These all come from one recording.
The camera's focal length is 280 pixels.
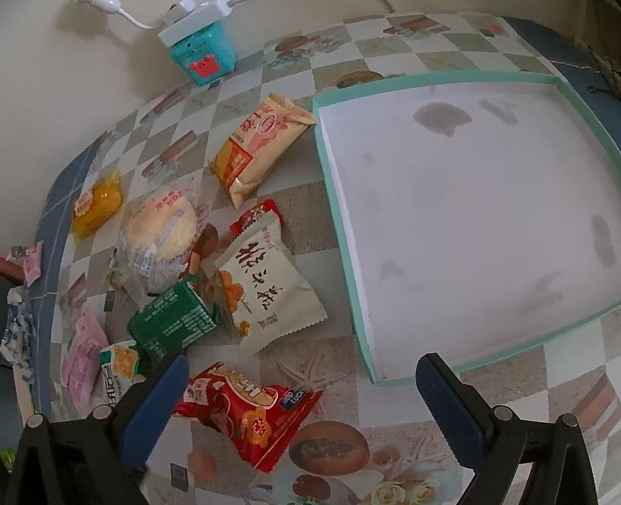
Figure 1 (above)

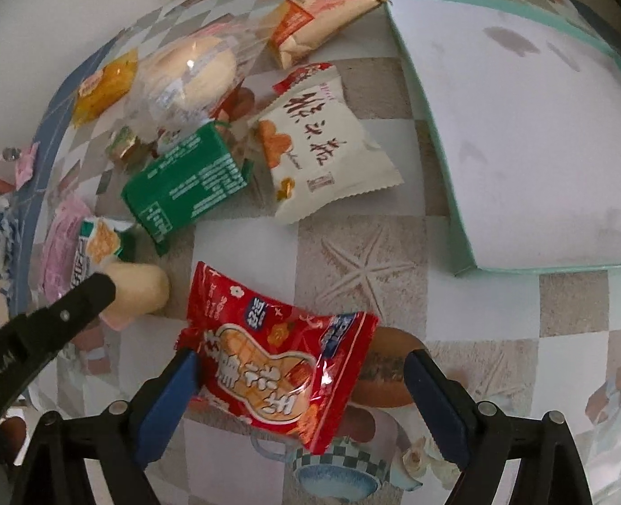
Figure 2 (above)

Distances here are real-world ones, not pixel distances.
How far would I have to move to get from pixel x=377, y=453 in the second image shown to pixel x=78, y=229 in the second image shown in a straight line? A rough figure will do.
Around 0.27 metres
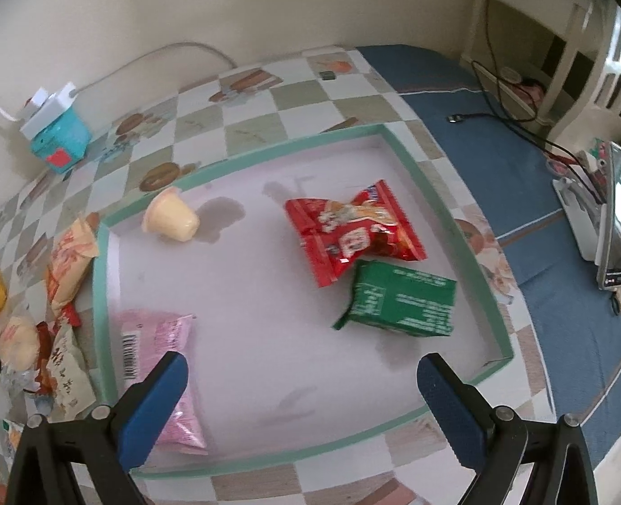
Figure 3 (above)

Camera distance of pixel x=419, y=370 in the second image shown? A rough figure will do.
Around 0.09 metres
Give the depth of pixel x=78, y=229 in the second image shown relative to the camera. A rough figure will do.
Around 0.17 metres
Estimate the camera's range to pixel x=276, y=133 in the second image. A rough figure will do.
Around 0.14 metres
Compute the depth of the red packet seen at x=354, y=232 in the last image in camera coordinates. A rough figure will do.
Around 0.17 metres
